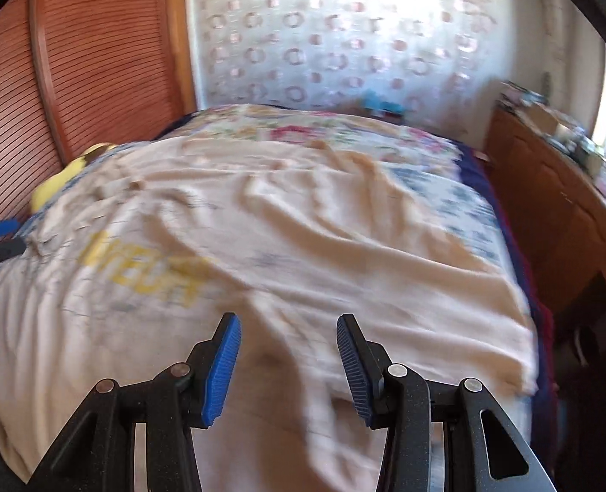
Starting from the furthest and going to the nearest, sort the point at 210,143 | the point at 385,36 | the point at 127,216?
1. the point at 385,36
2. the point at 210,143
3. the point at 127,216

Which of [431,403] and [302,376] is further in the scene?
[302,376]

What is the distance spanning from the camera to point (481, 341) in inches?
5.51

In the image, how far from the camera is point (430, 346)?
5.53 inches

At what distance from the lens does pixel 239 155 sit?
1.082 feet

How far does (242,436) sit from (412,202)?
9.57 inches

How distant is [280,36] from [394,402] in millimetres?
2111

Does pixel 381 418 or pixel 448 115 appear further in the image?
pixel 448 115

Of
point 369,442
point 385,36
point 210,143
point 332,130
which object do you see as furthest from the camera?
point 385,36

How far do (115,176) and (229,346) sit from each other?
1.125ft

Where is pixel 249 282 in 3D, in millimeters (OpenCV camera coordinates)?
(-38, 26, 186)

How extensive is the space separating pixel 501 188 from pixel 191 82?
2468mm

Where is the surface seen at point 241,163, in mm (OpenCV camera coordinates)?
(-77, -104, 315)

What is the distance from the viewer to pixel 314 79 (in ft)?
5.50

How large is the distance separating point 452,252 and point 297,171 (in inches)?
7.34

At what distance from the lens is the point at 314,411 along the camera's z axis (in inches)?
4.54

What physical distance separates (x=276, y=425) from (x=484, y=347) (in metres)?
0.14

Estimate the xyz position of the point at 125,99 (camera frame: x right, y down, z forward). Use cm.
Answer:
(-71.8, -61.6, 78.2)

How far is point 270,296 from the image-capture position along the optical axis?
17.3 centimetres

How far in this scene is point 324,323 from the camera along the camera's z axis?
156 mm

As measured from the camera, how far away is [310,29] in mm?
1403

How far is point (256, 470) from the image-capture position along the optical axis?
0.323 feet

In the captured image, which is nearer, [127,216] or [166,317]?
[166,317]
